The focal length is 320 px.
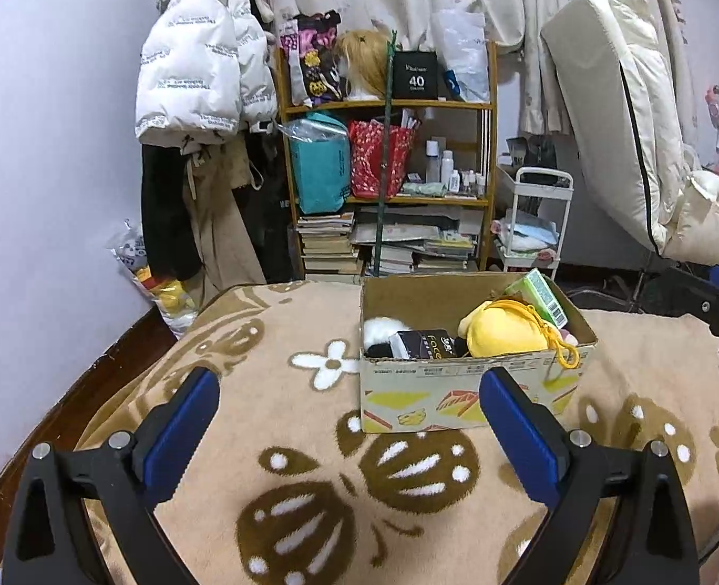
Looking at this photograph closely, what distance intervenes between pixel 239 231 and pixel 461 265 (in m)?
0.806

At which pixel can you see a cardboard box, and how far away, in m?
(470, 398), 0.288 m

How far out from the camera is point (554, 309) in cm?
32.2

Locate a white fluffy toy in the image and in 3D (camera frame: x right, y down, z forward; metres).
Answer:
[381,327], at (0.021, 0.034, 0.312)

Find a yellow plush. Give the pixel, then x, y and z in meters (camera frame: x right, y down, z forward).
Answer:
[504,328], at (0.140, 0.036, 0.289)

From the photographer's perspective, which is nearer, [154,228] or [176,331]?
[154,228]

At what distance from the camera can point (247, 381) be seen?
0.392 metres

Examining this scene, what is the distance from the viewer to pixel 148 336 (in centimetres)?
111.7

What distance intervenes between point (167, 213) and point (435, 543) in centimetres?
105.0

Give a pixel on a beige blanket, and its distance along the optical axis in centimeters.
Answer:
(302,503), 25.3 centimeters

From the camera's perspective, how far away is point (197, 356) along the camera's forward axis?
1.445 ft

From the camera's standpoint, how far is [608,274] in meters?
1.271

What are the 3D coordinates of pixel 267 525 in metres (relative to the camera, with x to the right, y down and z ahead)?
(-0.081, 0.214, 0.231)

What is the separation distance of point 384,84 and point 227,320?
0.852 m

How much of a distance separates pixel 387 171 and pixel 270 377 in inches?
31.30

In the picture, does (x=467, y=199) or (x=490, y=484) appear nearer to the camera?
(x=490, y=484)

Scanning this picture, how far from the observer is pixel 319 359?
0.422 m

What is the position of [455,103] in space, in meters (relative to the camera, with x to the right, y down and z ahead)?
(0.303, -0.580, 0.854)

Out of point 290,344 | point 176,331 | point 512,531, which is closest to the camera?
point 512,531

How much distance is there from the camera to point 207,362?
0.417m

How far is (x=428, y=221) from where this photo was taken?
1.141 meters
